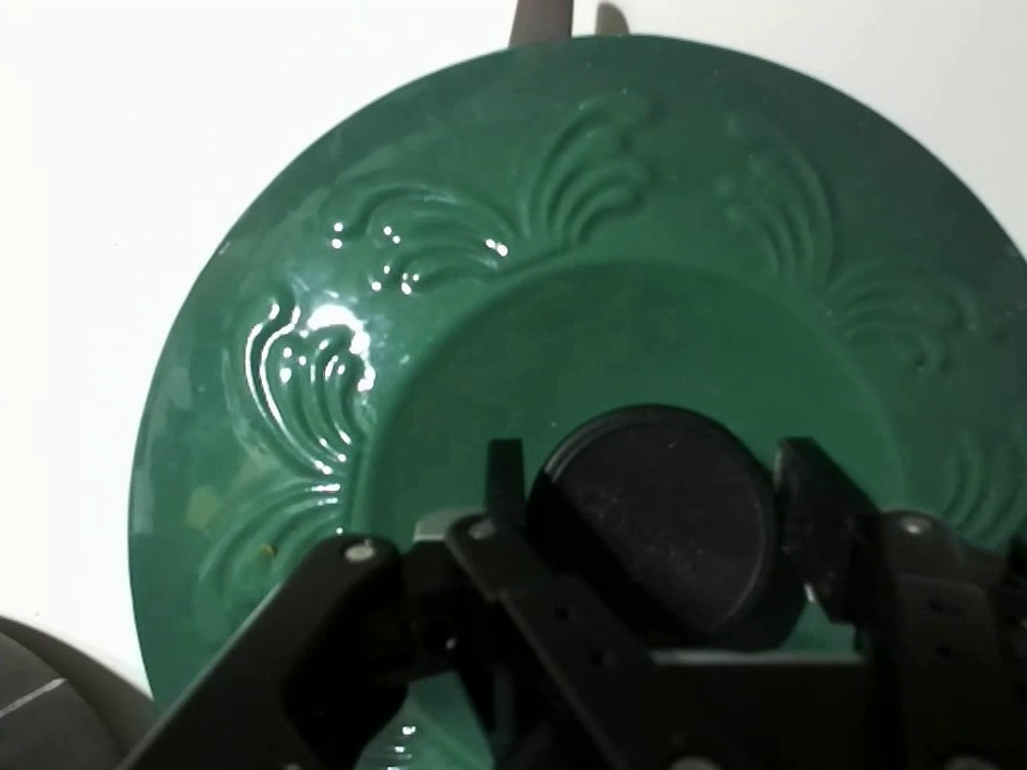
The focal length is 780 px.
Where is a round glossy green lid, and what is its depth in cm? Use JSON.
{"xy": [613, 222], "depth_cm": 18.0}
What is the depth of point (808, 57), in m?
0.241
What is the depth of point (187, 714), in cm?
8.6
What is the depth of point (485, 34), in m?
0.238
